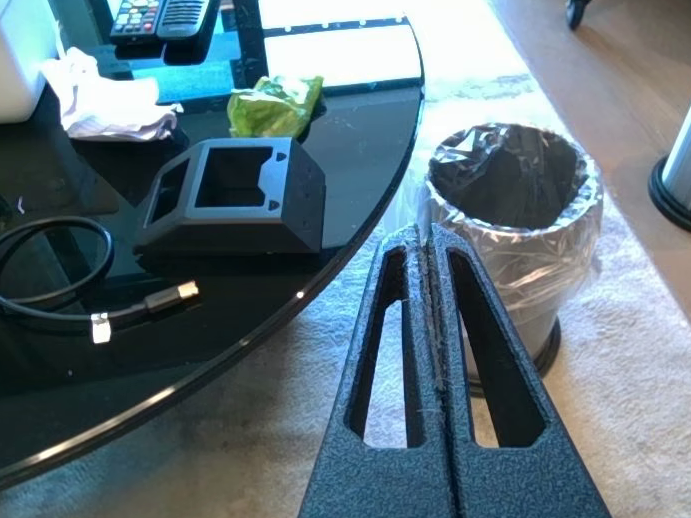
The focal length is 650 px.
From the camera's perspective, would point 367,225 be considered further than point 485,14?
No

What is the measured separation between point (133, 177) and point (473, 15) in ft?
4.290

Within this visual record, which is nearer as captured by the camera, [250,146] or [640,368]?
[250,146]

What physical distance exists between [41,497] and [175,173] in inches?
20.91

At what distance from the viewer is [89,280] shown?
0.467 meters

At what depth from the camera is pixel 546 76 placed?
1439mm

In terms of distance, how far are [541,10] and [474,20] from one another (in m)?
0.181

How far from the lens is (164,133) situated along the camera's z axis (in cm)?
57.3

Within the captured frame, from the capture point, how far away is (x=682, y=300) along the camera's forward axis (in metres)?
1.003

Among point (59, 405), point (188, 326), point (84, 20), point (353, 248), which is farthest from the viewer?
point (84, 20)

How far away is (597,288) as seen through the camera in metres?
1.021

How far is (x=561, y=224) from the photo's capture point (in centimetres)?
69.4

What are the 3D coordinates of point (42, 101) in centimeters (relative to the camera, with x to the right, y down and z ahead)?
(-29.1, -15.1, 64.1)

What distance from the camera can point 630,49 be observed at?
1511mm

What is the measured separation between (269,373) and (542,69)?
0.963m

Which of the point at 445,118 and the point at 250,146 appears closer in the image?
the point at 250,146

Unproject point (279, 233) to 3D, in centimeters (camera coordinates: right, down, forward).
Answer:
(-4.5, -1.7, 45.7)

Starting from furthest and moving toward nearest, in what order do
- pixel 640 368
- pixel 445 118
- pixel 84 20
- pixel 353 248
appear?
pixel 445 118
pixel 640 368
pixel 84 20
pixel 353 248

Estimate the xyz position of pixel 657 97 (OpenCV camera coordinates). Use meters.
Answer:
(0.672, -0.345, 1.378)

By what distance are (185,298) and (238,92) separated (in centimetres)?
23.7

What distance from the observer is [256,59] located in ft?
2.243

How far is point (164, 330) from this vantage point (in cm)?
43.7

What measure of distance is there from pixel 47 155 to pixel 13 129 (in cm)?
6.1
